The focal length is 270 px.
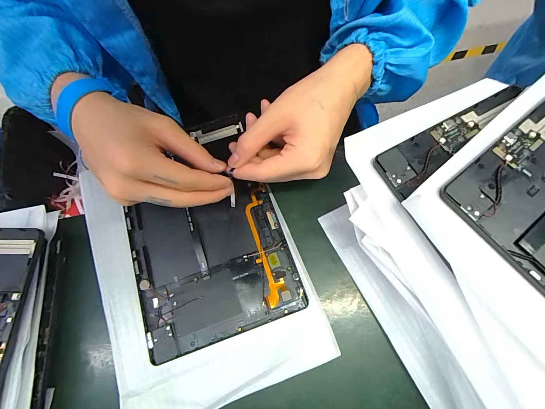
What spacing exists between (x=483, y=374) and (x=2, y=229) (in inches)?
16.40

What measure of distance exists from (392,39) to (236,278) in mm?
264

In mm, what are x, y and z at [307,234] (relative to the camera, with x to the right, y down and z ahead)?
(38, 33, 290)

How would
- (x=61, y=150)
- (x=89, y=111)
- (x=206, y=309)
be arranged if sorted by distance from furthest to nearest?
(x=61, y=150) > (x=206, y=309) > (x=89, y=111)

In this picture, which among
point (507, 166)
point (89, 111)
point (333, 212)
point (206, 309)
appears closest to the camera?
point (507, 166)

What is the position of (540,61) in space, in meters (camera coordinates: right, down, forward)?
(0.420, -0.224, 0.419)

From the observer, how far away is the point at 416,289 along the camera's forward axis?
0.203 metres

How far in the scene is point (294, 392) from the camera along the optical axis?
0.237m

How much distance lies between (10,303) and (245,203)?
0.732 feet

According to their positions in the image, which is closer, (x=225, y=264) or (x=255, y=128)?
(x=255, y=128)

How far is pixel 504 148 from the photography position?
204 millimetres

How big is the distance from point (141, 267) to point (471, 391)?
294 mm

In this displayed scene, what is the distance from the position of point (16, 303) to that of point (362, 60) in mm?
366

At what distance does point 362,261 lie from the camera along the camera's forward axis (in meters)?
0.267

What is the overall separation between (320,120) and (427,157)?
0.094m

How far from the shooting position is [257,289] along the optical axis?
0.265m

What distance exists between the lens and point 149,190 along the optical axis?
0.708 feet

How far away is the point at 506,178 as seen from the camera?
0.197 m

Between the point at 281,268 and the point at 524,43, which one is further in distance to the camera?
the point at 524,43

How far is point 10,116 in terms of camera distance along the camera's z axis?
561 millimetres

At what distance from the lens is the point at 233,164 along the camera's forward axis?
25.0 centimetres

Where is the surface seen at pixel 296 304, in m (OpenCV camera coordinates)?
(0.023, 0.096, 0.256)

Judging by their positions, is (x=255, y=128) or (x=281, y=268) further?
(x=281, y=268)
